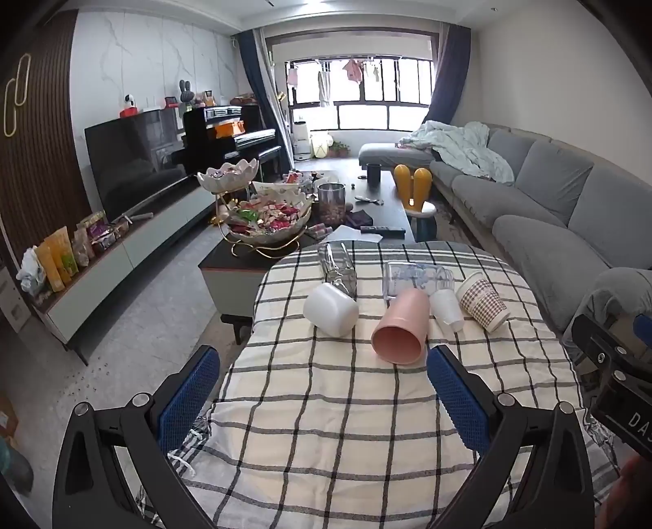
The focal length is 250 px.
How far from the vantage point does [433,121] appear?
90.81 inches

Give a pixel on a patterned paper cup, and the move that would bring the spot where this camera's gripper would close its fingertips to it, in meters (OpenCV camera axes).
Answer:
(482, 303), offset (0.258, 0.010, 0.215)

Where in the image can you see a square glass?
[338, 267]

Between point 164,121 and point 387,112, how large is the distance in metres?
3.709

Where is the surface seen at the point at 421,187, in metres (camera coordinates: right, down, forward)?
(0.547, -0.494, 1.251)

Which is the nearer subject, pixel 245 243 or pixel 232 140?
pixel 245 243

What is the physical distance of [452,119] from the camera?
2.497 meters

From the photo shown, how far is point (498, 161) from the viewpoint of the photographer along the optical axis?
5.109 ft

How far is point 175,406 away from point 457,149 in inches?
97.47

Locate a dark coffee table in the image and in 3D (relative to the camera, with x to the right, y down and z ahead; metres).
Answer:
(234, 262), at (-0.275, -0.044, 0.745)

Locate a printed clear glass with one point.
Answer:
(415, 279)

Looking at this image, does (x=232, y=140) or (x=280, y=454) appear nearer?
(x=280, y=454)

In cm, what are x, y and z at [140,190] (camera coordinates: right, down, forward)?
(-138.9, -65.8, 145.4)

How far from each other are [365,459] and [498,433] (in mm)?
240

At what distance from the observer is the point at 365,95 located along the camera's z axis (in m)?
3.527

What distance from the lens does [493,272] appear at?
47.6 centimetres

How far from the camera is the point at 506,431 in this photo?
1.85 inches

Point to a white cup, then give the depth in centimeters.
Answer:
(331, 309), 35.4 centimeters

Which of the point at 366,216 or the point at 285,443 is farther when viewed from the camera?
the point at 366,216

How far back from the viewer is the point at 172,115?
1582mm

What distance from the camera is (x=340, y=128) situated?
13.248ft

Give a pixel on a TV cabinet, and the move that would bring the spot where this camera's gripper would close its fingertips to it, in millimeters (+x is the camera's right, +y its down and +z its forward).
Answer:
(122, 243), offset (-1160, -222, 963)

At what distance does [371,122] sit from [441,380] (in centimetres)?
482.0
